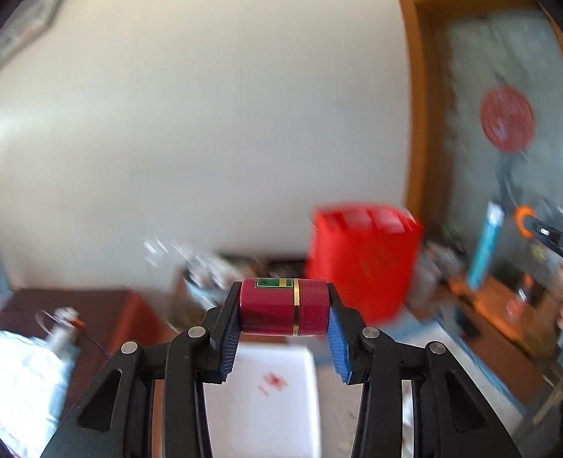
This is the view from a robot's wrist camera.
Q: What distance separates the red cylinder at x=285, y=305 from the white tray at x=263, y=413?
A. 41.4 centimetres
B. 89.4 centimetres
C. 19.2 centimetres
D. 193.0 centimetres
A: A.
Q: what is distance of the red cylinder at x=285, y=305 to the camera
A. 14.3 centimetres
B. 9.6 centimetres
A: B.
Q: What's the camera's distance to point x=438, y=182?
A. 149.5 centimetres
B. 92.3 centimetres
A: B.
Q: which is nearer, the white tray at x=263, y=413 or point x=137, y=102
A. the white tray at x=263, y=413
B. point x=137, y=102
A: A.
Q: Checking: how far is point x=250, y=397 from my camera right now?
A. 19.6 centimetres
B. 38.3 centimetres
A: B.
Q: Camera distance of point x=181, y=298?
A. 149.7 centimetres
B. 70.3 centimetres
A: B.
